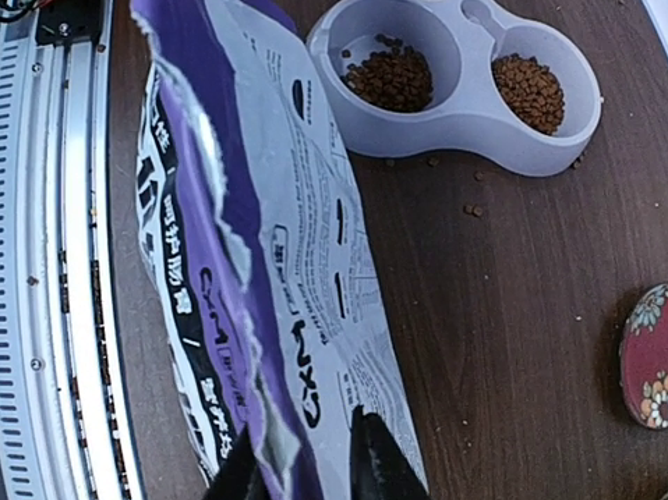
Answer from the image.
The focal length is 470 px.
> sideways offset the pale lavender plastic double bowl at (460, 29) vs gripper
right: 13.8 centimetres
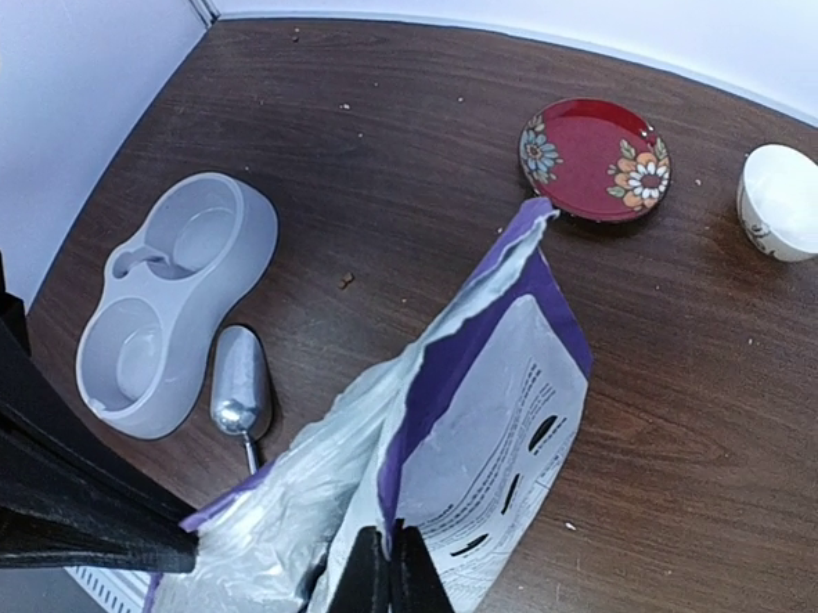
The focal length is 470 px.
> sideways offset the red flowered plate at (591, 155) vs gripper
right: 21.1 centimetres
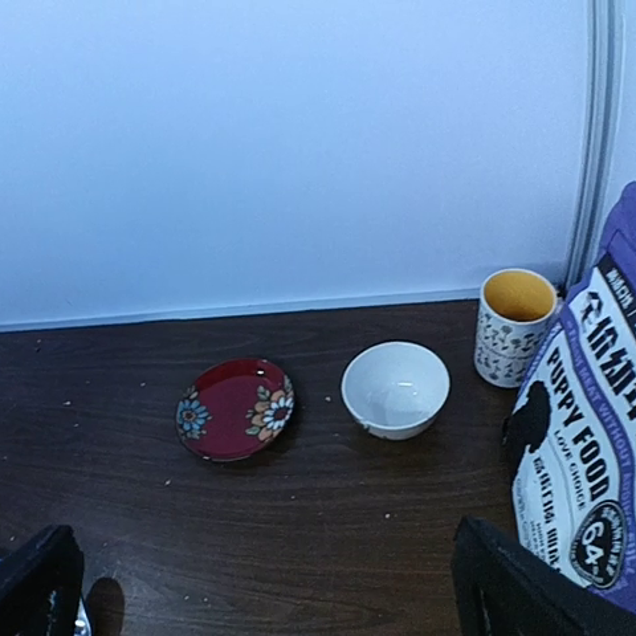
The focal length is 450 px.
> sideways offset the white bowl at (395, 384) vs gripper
right: 15.7 centimetres
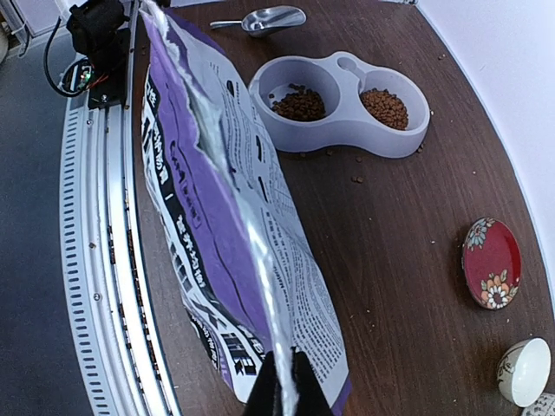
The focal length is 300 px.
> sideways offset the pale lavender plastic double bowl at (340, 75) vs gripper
right: 8.8 centimetres
